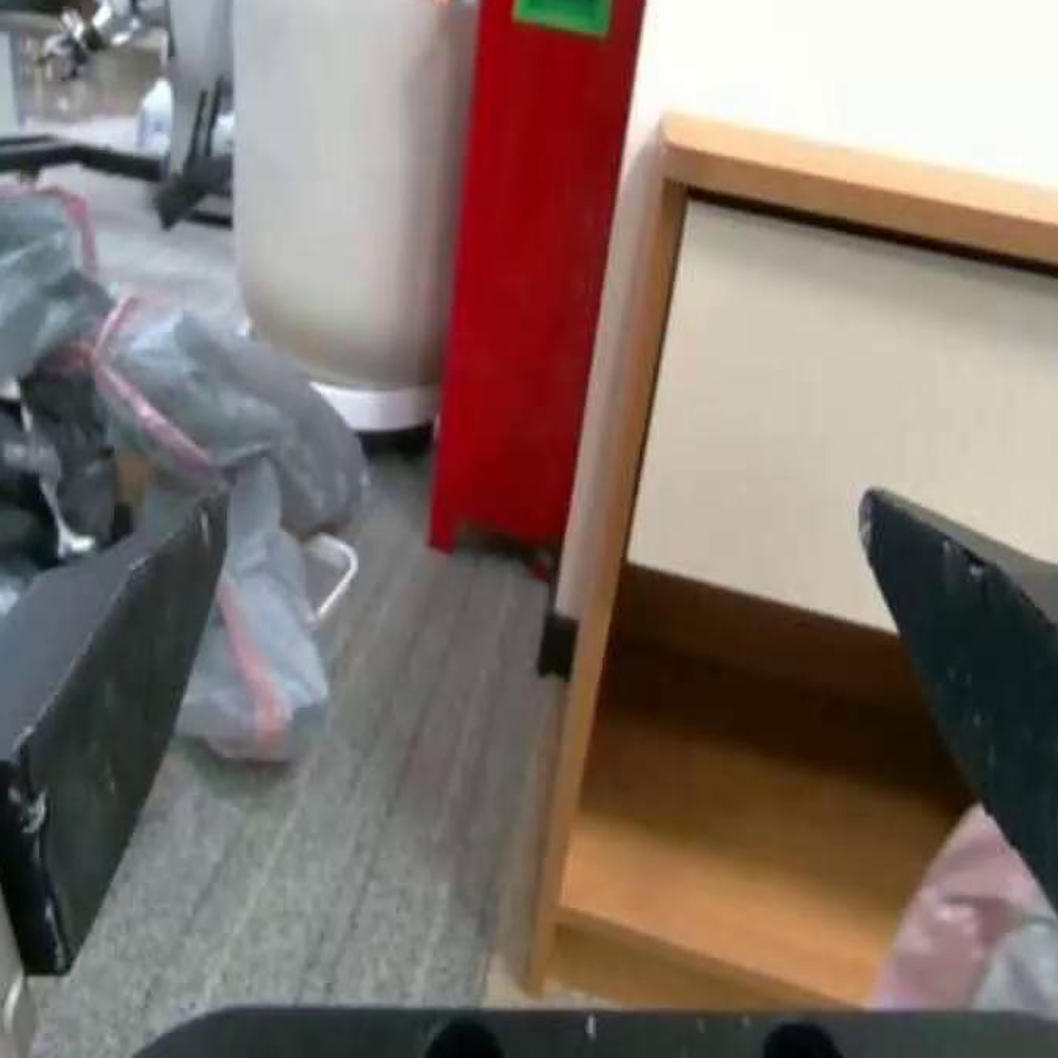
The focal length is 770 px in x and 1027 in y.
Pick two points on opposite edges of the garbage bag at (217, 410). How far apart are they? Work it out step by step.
True size ≈ 32.2 cm
Edges: (93, 353), (366, 479)
Size in pixels = √((366 − 93)² + (479 − 353)²) = 301 px
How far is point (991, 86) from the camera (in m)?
0.593
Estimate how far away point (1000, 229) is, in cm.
32.5
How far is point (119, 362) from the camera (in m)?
0.711
